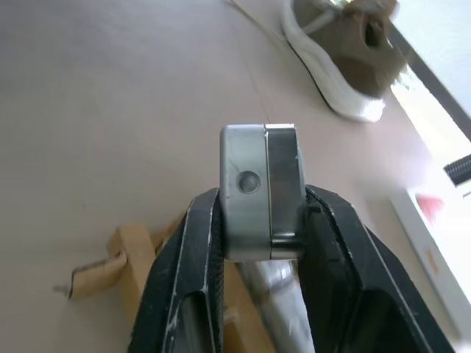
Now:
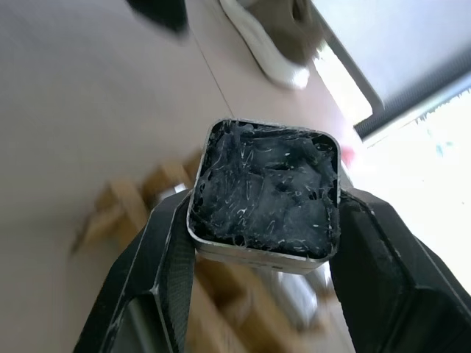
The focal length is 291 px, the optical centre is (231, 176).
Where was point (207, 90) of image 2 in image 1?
hidden
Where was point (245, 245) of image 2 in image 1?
moved
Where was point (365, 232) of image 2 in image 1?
on the gripper
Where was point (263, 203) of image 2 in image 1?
out of view
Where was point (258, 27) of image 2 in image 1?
[323, 55]
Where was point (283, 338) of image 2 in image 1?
out of view
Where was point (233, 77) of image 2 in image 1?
[291, 110]
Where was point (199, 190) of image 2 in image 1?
moved
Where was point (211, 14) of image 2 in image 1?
[273, 44]
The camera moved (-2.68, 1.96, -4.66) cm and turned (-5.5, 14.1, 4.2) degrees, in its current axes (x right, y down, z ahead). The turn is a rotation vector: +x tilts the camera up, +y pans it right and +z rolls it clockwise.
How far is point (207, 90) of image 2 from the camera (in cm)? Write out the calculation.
In image 1: hidden, so can't triangulate
Depth by eye ≈ 37.2 cm
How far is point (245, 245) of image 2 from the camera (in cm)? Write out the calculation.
In image 1: it moved, so can't triangulate
Depth by eye ≈ 7.7 cm
